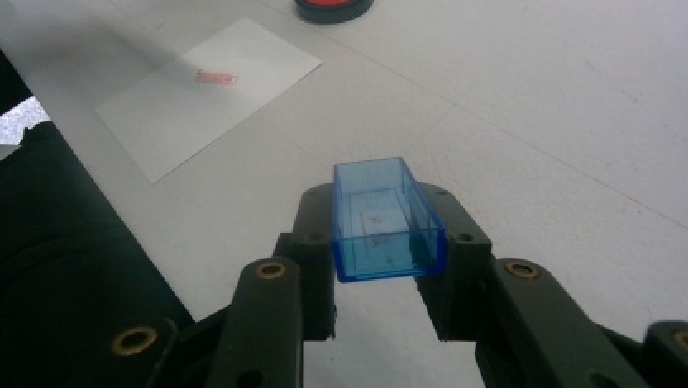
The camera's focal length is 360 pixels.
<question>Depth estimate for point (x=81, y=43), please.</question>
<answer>~12.8 inches</answer>
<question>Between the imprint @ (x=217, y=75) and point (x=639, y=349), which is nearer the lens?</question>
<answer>point (x=639, y=349)</answer>
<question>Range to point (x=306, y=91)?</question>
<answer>~10.2 inches</answer>
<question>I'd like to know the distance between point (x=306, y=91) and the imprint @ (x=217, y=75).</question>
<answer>~3.1 inches</answer>
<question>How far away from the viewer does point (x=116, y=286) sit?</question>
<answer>~7.8 inches</answer>
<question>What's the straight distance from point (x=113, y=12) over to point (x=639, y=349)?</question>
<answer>~17.6 inches</answer>
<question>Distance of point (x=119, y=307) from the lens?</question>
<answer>~7.6 inches</answer>
